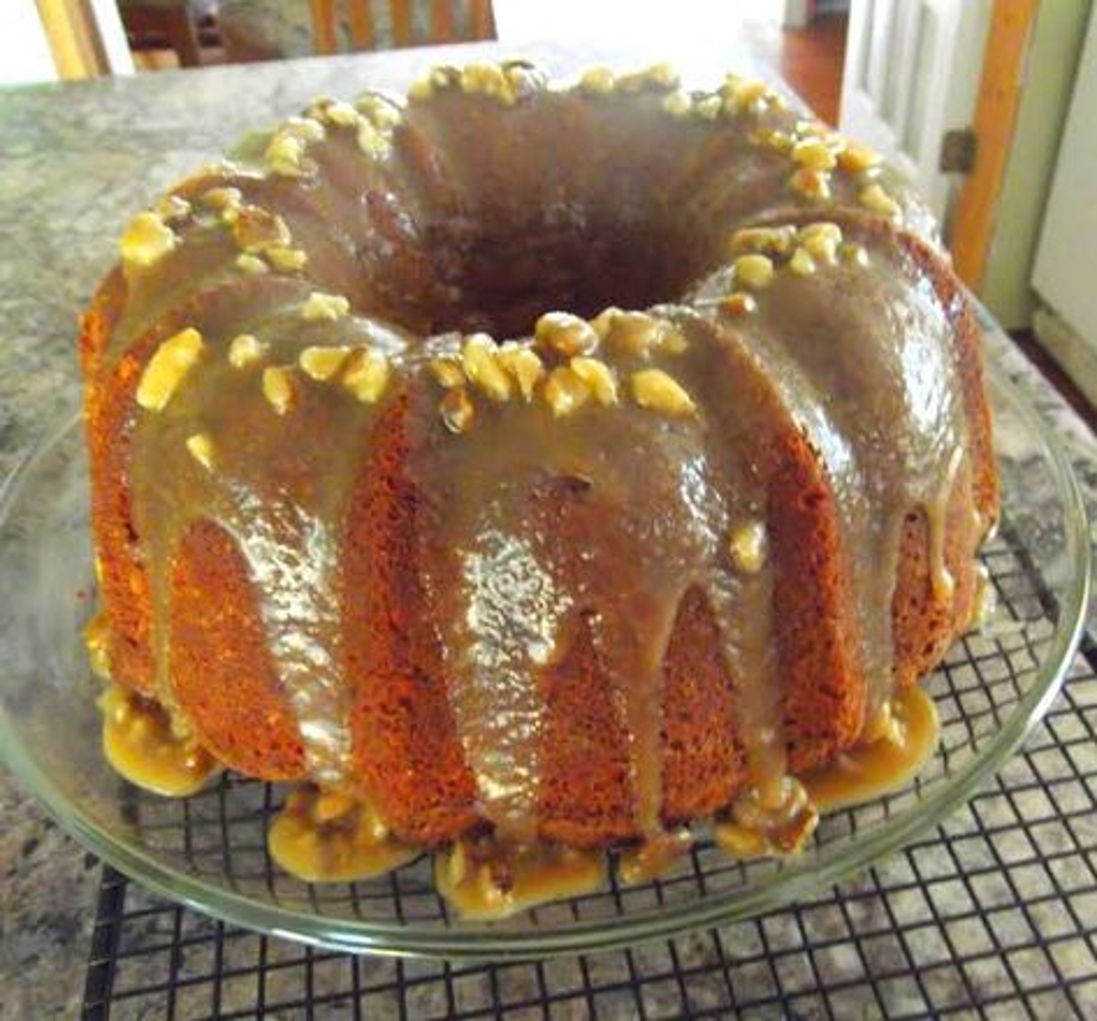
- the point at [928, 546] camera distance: 0.515 metres
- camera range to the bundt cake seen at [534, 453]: 0.465 metres
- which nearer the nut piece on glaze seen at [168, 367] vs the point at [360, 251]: The nut piece on glaze seen at [168, 367]
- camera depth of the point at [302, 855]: 0.494 metres
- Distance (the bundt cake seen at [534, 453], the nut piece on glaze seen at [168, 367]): 0.102 metres
